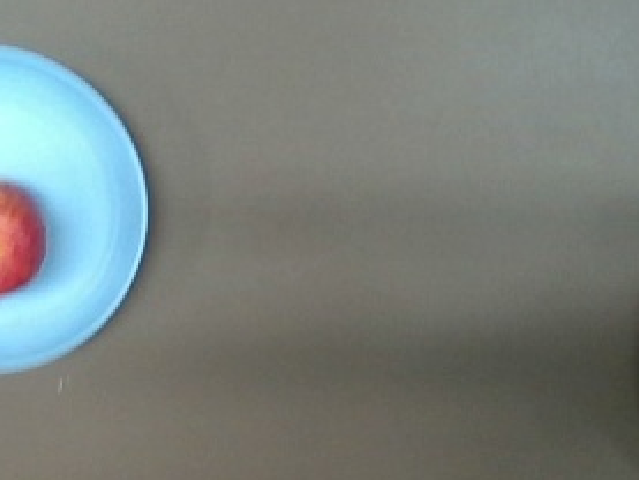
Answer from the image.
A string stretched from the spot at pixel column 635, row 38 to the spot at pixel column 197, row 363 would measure 35.7 cm.
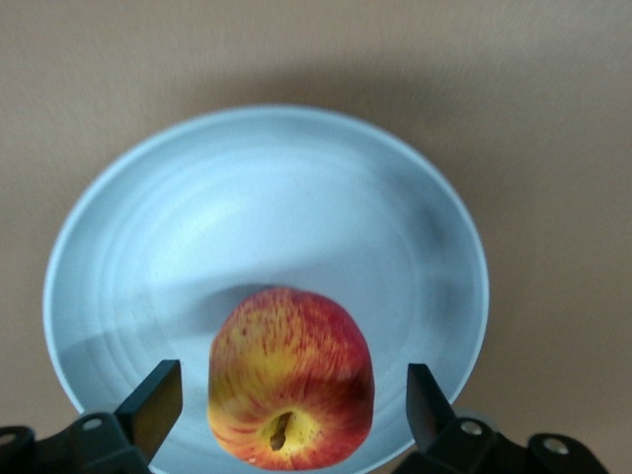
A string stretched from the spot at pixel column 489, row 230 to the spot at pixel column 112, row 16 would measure 19.3 cm.
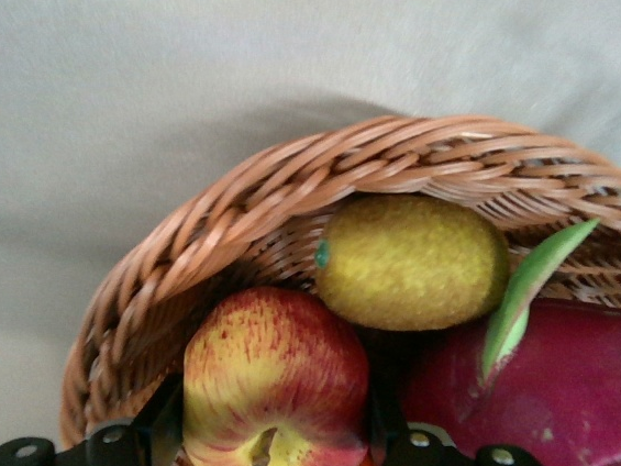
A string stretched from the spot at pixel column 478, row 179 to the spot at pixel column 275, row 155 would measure 5.7 cm.
